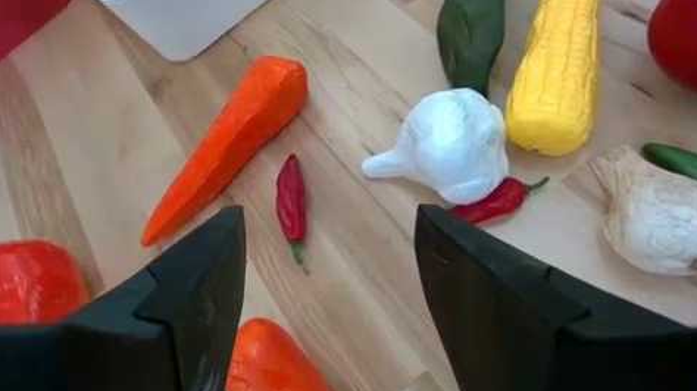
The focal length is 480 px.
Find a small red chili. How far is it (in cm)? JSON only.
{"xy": [290, 197], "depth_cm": 27.3}
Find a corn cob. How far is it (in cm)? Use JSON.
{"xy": [559, 55], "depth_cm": 23.2}
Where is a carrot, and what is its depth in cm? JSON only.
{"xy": [228, 144], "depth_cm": 29.1}
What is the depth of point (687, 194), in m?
0.188
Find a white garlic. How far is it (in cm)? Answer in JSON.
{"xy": [447, 144], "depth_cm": 21.2}
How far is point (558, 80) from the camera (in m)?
0.227
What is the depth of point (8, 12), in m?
0.434
